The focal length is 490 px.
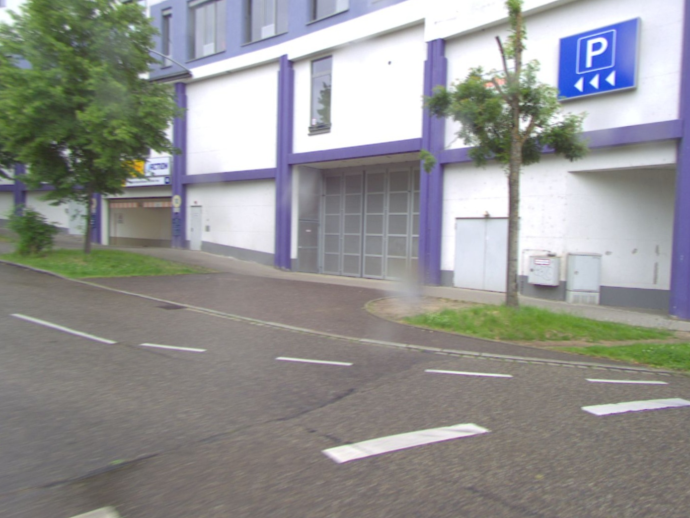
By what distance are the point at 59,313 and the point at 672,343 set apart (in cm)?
1045

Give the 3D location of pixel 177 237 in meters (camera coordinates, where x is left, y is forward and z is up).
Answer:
(8.35, 24.53, 1.04)

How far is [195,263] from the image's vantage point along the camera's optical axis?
19.4 m

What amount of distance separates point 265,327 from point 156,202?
1986 cm

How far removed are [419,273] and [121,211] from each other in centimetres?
2112

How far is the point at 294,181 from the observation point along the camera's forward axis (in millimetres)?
20591

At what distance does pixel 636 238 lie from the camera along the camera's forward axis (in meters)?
13.2

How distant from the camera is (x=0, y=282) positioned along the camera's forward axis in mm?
11751

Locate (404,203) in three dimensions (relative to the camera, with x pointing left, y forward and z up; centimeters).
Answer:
(-233, 1929, 210)

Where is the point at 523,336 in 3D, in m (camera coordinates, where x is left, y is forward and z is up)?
(-3.18, 8.82, -1.33)

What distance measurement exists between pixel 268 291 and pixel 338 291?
5.95 feet

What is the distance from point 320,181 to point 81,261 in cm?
1012

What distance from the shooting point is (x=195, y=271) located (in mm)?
17244

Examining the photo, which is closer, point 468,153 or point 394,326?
point 394,326

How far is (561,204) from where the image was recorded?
13.4 m

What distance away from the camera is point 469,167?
15328 mm

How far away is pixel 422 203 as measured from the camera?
1612cm

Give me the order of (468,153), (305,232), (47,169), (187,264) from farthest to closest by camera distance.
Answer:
1. (305,232)
2. (187,264)
3. (47,169)
4. (468,153)

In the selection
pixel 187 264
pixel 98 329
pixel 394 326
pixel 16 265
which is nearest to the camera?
pixel 98 329

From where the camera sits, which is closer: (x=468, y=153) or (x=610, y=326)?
(x=610, y=326)

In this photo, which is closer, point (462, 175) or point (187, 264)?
point (462, 175)

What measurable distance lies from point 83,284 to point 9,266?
13.0ft

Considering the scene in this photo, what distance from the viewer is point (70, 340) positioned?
22.1 feet
